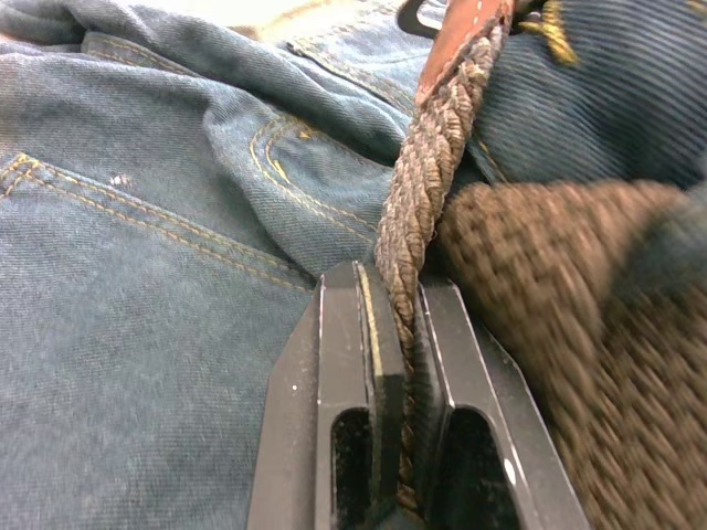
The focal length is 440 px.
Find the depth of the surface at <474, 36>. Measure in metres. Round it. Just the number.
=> 0.08
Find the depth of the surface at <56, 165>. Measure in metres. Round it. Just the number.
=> 0.17
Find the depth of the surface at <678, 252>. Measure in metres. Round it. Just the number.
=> 0.06
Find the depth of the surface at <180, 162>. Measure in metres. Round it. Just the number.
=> 0.17
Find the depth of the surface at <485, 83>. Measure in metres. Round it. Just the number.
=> 0.08
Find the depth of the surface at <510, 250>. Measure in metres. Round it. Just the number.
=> 0.06
